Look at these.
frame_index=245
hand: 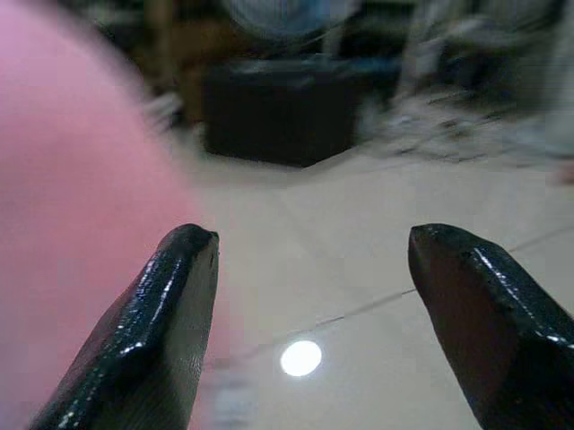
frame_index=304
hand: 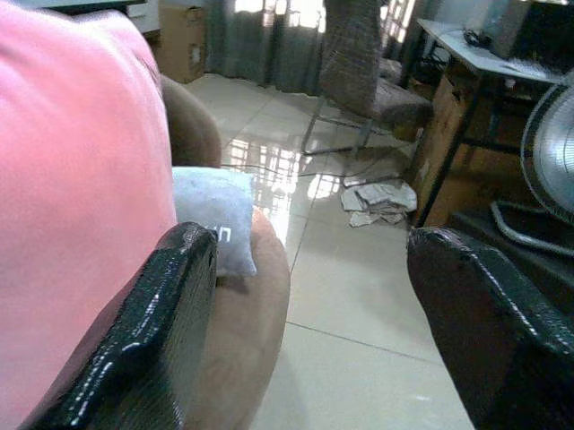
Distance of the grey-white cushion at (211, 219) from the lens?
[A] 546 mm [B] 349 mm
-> A
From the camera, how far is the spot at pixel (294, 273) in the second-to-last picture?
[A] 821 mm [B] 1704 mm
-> A
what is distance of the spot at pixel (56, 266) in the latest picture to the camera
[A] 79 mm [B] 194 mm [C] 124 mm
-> B
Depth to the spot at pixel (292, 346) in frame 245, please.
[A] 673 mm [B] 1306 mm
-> A
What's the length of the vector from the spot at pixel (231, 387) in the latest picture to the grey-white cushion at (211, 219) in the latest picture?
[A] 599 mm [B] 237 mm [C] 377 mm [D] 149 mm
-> B
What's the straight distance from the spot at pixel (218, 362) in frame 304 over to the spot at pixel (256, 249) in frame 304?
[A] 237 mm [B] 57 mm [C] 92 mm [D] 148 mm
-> A
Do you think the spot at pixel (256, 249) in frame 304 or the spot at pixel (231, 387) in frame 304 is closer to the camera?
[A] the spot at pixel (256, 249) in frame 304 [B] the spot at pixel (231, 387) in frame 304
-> B
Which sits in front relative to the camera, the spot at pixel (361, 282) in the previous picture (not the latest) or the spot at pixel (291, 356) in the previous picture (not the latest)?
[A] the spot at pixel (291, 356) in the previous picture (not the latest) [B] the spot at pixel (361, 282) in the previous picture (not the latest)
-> A
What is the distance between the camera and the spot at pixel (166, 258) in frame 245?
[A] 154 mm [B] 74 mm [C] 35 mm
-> B
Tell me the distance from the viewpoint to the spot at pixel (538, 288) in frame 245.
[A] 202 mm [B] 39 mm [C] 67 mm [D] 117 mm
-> C
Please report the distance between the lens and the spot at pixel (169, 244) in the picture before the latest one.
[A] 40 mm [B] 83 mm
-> B
